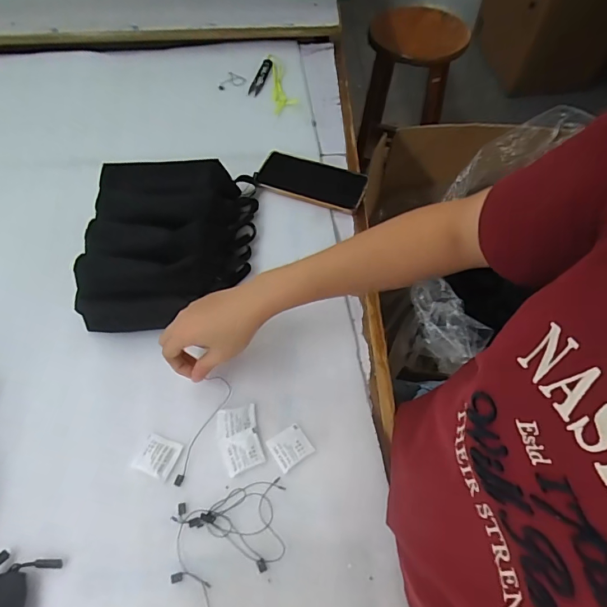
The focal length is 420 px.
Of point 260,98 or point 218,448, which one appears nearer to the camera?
point 218,448

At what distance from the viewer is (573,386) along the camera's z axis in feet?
0.641

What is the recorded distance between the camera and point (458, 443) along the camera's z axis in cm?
27.0

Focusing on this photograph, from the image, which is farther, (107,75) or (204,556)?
(107,75)

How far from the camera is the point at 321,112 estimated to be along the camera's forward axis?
781mm

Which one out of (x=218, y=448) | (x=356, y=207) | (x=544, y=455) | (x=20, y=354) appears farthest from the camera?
(x=356, y=207)

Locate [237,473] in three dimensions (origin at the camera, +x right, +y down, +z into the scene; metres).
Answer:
(-0.068, 0.176, 0.434)

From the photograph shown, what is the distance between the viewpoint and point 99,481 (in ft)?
1.428

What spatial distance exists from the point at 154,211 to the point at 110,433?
26.7 cm

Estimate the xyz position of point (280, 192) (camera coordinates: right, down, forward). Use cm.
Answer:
(-3.4, -16.8, 63.3)

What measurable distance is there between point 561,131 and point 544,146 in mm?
45

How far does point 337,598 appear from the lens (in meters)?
0.380

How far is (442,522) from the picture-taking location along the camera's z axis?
29.4 cm

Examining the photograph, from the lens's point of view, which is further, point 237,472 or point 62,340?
point 62,340

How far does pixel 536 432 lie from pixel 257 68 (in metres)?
0.794

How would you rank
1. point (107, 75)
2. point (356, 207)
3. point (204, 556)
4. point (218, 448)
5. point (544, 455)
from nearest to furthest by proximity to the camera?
point (544, 455), point (204, 556), point (218, 448), point (356, 207), point (107, 75)

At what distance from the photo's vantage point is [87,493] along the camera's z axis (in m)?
0.431

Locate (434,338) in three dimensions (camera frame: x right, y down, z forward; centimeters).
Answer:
(19.5, 5.2, 62.3)

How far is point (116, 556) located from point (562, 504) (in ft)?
1.290

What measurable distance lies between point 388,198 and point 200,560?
3.071 ft

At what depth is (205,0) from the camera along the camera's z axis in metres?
0.889

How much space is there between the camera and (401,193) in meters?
1.103

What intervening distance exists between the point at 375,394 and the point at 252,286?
0.622 feet
